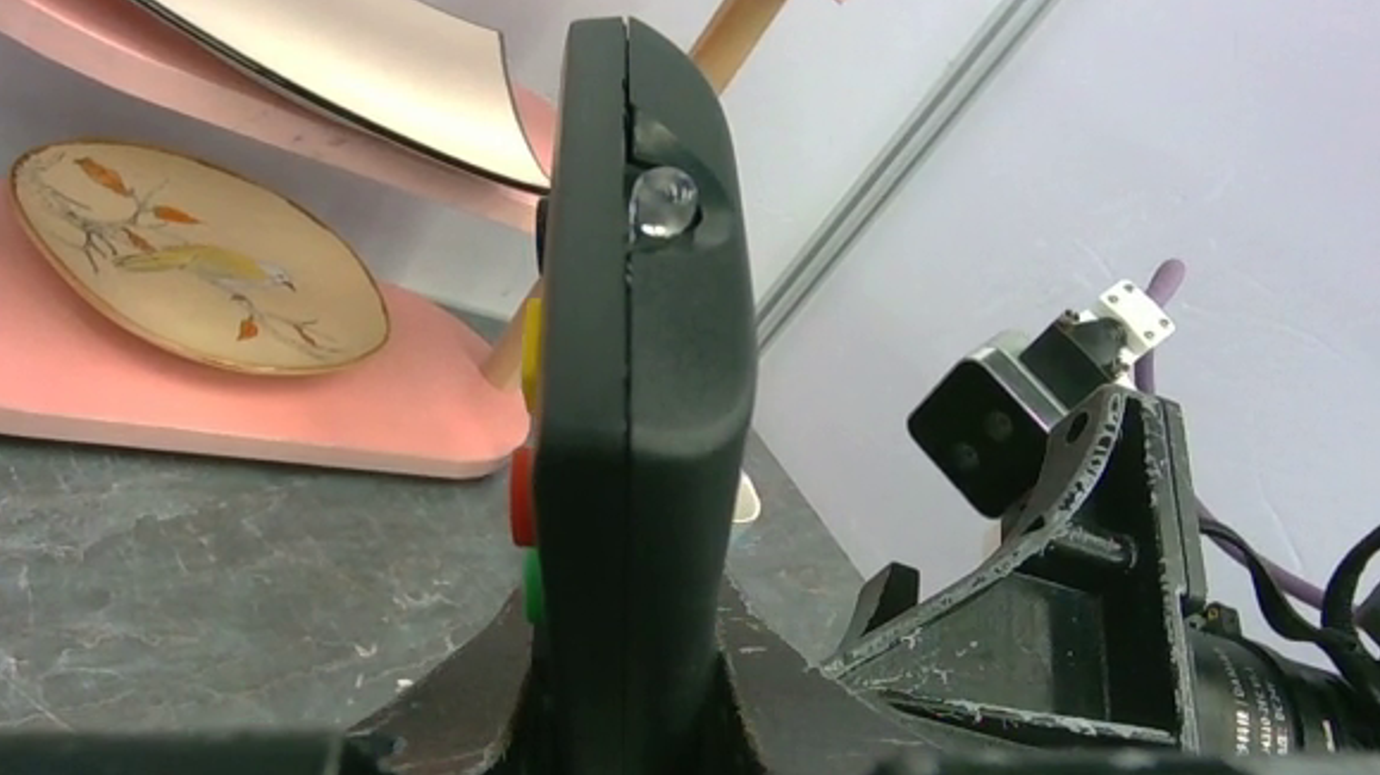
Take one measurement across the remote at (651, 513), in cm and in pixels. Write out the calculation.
Actual span: about 1.4 cm
Edges: (540, 509), (731, 517)
Span in the image = sqrt((731 - 540)^2 + (517 - 509)^2) = 191 px
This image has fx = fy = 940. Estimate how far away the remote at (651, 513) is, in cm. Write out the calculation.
Depth = focal length * actual span / span in the image = 940 * 1.4 / 191 = 6.9 cm
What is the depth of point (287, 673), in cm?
40.8
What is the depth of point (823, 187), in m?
0.91
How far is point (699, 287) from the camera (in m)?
0.07
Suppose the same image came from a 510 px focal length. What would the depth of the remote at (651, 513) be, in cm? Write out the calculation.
Depth = focal length * actual span / span in the image = 510 * 1.4 / 191 = 3.7 cm
